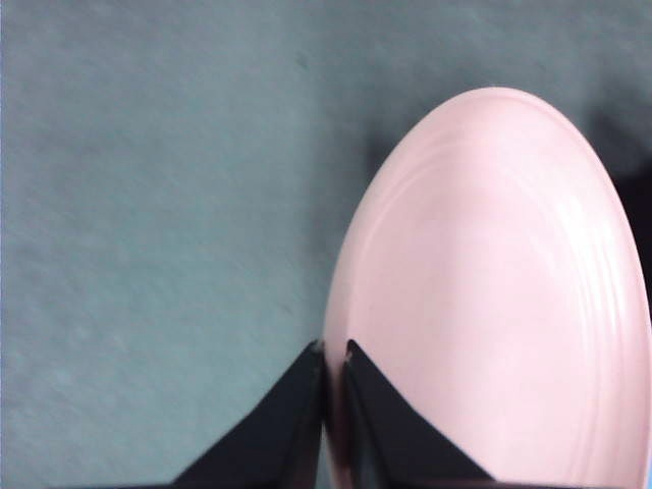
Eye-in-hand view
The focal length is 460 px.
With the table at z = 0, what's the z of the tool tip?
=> 282 mm.
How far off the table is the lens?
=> 408 mm.
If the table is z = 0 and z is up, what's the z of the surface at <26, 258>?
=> 0 mm.
